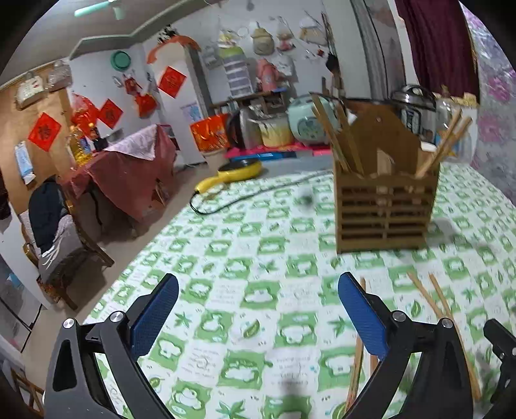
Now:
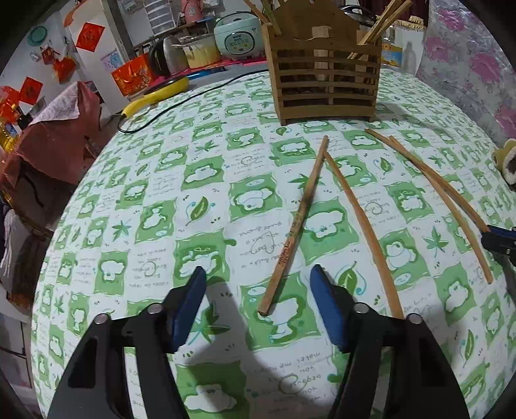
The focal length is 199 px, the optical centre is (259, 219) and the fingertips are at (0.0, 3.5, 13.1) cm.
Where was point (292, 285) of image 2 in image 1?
[301, 403]
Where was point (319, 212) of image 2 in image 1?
[341, 354]
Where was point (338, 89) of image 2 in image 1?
[392, 225]
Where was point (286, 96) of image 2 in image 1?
[344, 231]
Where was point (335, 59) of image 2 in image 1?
[393, 196]
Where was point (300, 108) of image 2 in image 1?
[355, 241]
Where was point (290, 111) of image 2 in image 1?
[347, 243]
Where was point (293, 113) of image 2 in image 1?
[349, 245]
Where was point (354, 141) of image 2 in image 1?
[396, 281]
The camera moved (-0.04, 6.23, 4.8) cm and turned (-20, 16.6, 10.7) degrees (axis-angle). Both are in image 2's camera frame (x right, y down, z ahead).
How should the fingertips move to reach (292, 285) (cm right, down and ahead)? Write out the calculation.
In image 1: (301, 403)
Lens distortion: too large to triangulate
Estimated depth ≈ 11.9 cm
Right of the camera ≈ 2.1 cm
Down from the camera ≈ 4.1 cm
From the fingertips = (right, down, depth) - fingertips = (2.1, 4.1, 11.9) - (0.0, 3.5, 13.1) = (2.1, 0.6, -1.2) cm
Is that point where the fingertips would close? maybe
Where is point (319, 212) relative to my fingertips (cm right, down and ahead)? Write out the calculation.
In image 1: (341, 354)
Lens distortion: too large to triangulate
Estimated depth ≈ 14.9 cm
Right of the camera = (x - centre x) × depth / focal length = (319 - 259) × 14.9 / 199 = 4.5 cm
Down from the camera = (y - centre y) × depth / focal length = (212 - 219) × 14.9 / 199 = -0.5 cm
From the fingertips = (right, down, depth) - fingertips = (4.5, -0.5, 14.9) - (0.0, 3.5, 13.1) = (4.5, -4.0, 1.8) cm
Is that point where the fingertips would close? no
